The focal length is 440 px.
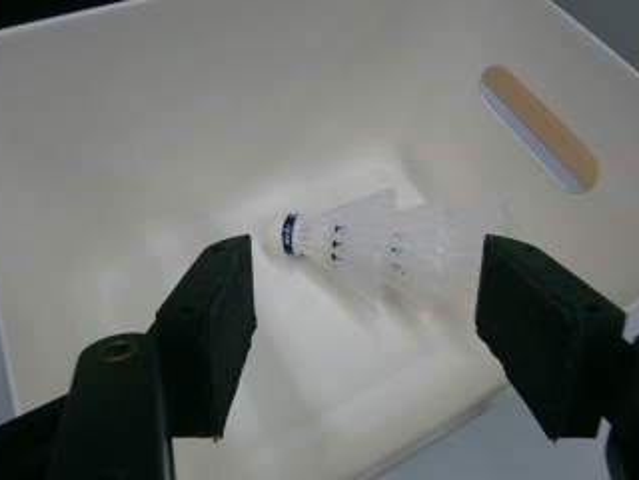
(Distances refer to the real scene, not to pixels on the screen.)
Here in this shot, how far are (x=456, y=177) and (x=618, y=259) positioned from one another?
114 millimetres

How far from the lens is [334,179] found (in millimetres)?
306

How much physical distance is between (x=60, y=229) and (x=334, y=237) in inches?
5.56

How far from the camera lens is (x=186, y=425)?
72mm

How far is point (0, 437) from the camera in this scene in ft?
0.201

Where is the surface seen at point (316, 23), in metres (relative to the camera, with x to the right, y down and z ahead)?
(-0.001, -0.104, 0.208)

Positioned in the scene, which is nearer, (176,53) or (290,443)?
(176,53)

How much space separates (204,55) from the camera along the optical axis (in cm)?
19.5

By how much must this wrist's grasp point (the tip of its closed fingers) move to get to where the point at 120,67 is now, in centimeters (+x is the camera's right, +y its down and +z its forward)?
(-9.4, -7.8, 6.9)

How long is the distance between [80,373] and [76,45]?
151mm

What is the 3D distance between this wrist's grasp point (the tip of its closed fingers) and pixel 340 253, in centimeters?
13.5

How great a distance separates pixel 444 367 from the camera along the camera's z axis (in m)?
0.243

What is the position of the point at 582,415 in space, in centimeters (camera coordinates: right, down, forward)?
(4.4, 2.9, 7.1)

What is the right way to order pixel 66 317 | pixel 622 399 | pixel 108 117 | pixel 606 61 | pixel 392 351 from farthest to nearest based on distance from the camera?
pixel 392 351, pixel 66 317, pixel 108 117, pixel 606 61, pixel 622 399

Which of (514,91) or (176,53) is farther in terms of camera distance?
(514,91)

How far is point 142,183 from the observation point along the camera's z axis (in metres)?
0.237

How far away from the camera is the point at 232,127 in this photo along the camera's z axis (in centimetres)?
23.9

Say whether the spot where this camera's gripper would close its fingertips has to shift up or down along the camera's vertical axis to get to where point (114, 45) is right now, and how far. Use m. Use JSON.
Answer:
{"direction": "up", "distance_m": 0.084}

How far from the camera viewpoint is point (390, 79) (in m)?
0.259

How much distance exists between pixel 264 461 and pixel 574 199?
0.201 metres

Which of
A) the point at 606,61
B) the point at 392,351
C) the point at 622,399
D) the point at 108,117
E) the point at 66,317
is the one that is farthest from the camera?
the point at 392,351

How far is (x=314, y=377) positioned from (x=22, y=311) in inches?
5.54

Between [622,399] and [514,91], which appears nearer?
[622,399]

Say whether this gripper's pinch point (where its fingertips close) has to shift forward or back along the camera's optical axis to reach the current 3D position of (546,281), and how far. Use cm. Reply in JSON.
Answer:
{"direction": "back", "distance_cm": 3.4}

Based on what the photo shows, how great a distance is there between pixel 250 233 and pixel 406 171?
0.393 ft

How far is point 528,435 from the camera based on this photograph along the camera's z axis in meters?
0.238

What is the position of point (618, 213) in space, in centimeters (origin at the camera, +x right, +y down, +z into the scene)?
(13.3, -1.2, 18.9)
